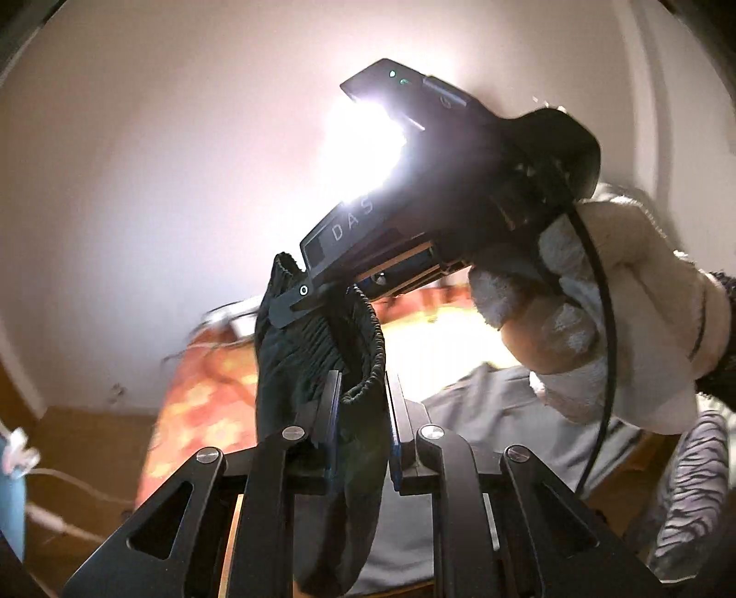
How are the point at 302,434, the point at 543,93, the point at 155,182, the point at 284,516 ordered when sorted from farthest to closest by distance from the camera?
the point at 543,93 → the point at 155,182 → the point at 302,434 → the point at 284,516

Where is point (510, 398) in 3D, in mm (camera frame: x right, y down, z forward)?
(240, 151, 400)

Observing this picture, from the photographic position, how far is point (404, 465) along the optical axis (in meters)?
0.065

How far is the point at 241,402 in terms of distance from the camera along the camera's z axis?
0.460m

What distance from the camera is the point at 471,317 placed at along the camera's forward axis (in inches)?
25.96

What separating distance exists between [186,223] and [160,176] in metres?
0.132

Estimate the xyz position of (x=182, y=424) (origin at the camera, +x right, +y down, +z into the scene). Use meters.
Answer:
(-0.329, 0.218, 0.406)

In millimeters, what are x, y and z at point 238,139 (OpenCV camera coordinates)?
(-267, -354, 485)

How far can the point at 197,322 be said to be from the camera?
0.651m

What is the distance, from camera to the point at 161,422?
40.7 centimetres

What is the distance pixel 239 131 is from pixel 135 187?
282mm

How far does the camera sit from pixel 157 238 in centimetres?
52.8

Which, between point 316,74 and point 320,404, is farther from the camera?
point 316,74

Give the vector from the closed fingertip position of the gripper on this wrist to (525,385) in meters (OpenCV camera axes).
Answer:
(0.277, 0.101, 0.282)

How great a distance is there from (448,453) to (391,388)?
0.117ft

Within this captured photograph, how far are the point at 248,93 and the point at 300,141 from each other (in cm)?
16.7

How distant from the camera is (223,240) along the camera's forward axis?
58.2 centimetres

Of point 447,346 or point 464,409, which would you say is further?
point 447,346

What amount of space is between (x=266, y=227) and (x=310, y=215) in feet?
0.341

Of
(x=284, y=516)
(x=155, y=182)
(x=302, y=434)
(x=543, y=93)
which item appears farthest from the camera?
(x=543, y=93)

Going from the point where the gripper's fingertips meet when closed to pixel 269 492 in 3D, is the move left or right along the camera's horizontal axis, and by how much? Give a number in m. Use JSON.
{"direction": "left", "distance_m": 0.021}

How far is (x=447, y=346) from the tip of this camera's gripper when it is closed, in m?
0.475

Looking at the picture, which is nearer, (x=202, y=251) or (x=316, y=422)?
(x=316, y=422)

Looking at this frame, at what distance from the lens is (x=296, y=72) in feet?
1.421

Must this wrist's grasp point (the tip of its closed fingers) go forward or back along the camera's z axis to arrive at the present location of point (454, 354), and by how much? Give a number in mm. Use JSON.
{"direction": "forward", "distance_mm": 415}

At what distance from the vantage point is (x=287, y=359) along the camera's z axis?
0.413ft

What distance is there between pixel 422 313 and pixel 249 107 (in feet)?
2.049
